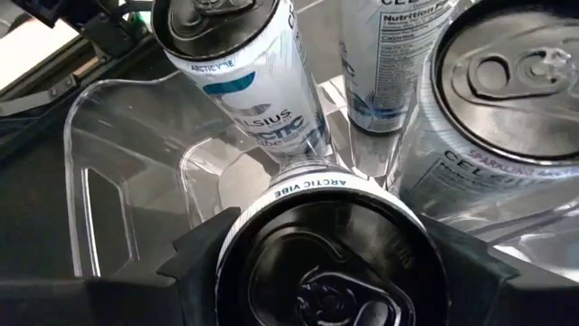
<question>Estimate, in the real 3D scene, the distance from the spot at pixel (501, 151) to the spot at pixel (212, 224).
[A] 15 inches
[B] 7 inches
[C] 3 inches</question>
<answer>C</answer>
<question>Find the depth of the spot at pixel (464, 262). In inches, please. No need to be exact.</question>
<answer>3 inches</answer>
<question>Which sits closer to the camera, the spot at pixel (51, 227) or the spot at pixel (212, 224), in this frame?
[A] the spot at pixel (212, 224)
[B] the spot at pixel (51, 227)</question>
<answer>A</answer>
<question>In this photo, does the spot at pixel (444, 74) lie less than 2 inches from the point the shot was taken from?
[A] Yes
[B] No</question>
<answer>B</answer>
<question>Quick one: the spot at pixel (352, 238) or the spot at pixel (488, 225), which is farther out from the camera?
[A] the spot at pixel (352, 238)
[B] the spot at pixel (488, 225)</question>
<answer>B</answer>
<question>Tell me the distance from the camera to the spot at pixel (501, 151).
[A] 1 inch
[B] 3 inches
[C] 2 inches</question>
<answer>B</answer>
